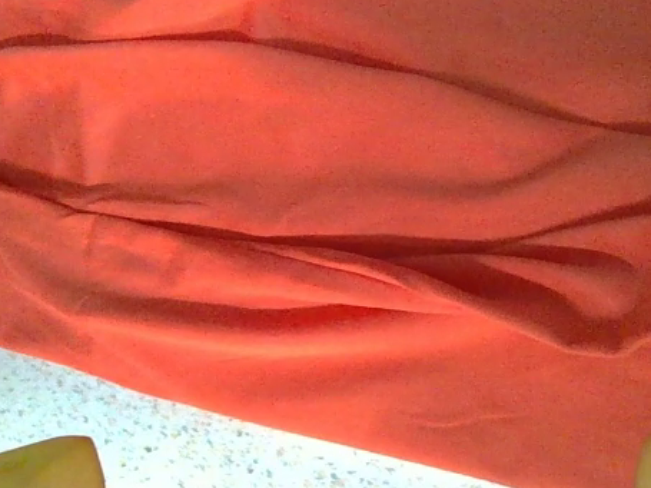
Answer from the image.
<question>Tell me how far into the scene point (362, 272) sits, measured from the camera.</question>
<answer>7.1 inches</answer>
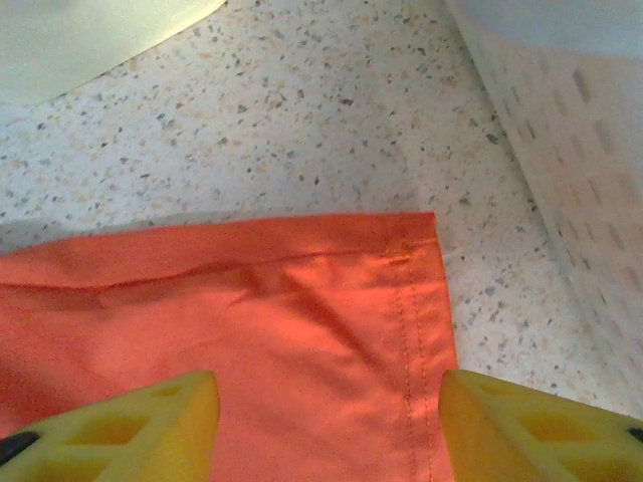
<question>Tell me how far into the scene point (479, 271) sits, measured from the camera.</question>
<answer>5.8 inches</answer>
